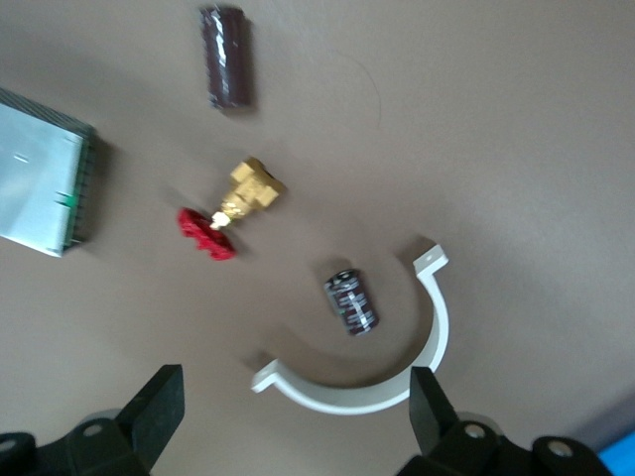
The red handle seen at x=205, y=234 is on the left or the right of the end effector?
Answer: left
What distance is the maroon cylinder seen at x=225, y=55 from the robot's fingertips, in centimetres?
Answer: 21.2
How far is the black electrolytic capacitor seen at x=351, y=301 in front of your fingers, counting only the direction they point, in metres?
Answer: 0.136
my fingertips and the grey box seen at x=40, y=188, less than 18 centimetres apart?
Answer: No.
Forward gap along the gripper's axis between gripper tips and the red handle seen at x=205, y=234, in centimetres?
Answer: 11.3
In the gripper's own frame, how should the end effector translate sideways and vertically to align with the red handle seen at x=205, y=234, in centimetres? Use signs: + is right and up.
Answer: (-7.1, 5.8)
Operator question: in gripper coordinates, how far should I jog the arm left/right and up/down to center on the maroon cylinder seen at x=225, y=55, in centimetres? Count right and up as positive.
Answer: (-5.3, 17.7)
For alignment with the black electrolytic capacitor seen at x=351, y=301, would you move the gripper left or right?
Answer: right
